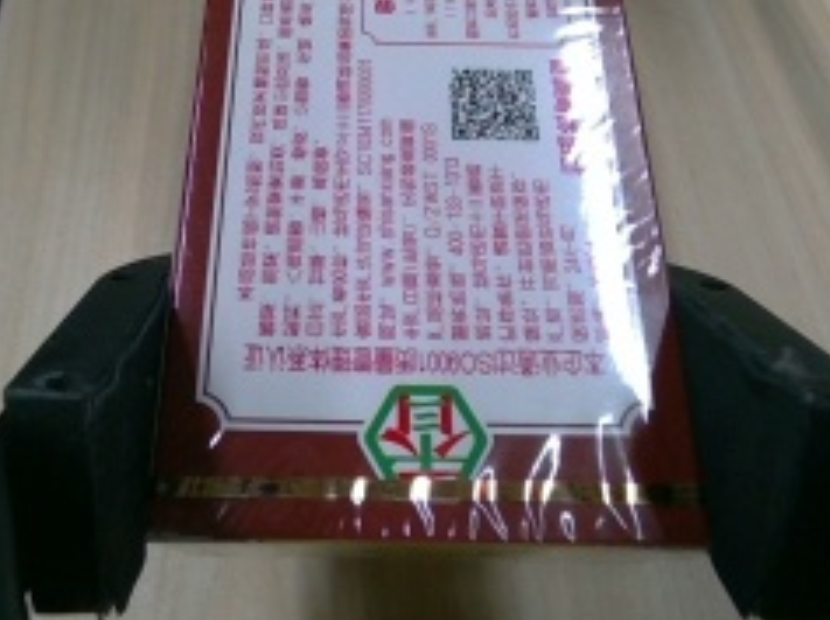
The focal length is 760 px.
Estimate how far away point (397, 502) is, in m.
0.072
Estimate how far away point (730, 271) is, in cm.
15.6
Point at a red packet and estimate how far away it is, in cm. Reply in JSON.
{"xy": [422, 390], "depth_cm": 7.5}
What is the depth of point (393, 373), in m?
0.076
